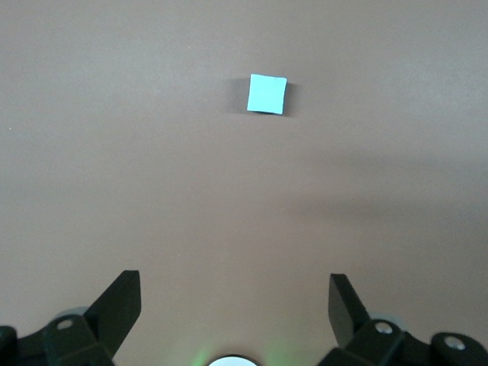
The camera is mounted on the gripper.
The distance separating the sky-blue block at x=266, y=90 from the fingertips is 16 inches.
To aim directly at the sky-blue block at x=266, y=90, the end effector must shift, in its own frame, up.
